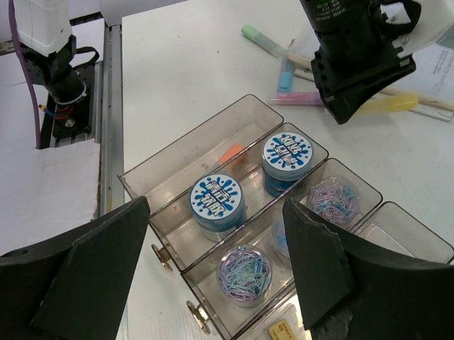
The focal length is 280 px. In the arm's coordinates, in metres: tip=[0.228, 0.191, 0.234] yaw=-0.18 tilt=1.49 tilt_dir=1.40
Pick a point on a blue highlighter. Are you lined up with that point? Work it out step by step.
Blue highlighter: at (285, 74)
Spot straight below the gripper: (237, 280)
Error right in the picture ≈ 0.091 m
Error up in the picture ≈ 0.358 m
Picture right, in the arm's axes = (cos(yaw), sin(yaw)) = (cos(-0.18), sin(-0.18)) = (0.984, -0.179)
Picture up, in the arm's axes = (-sin(yaw), cos(yaw)) = (0.179, 0.984)
Move = error right × picture right + error up × picture up = 0.091 × (0.984, -0.179) + 0.358 × (0.179, 0.984) = (0.154, 0.336) m
Goal = tip + move = (0.228, 0.191) + (0.154, 0.336) = (0.382, 0.527) m
Length of the move = √(0.154² + 0.336²) = 0.370 m
Lined up (within 0.02 m)? 0.370 ≥ 0.02, so no
